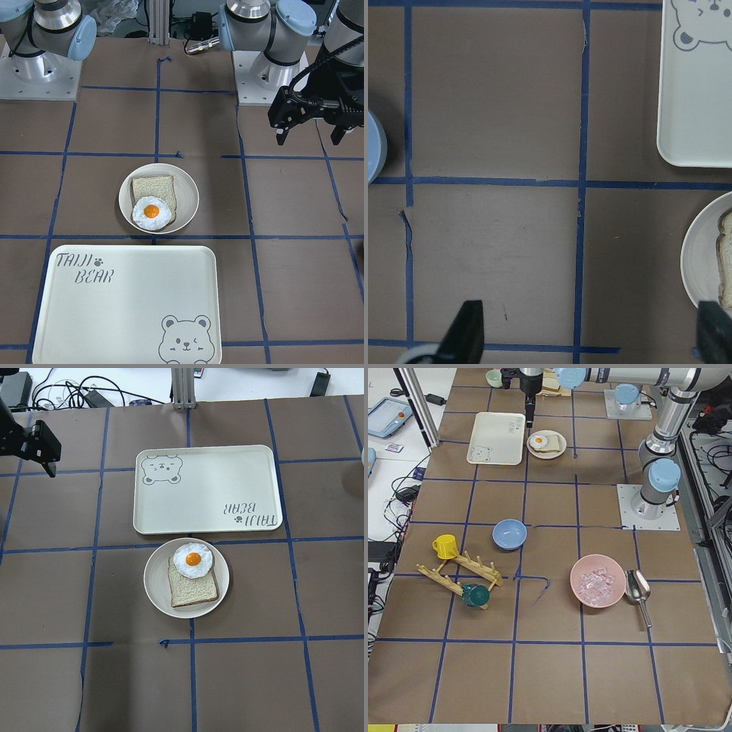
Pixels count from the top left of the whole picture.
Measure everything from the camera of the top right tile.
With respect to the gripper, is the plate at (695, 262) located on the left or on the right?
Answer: right
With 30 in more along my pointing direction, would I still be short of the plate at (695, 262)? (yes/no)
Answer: no
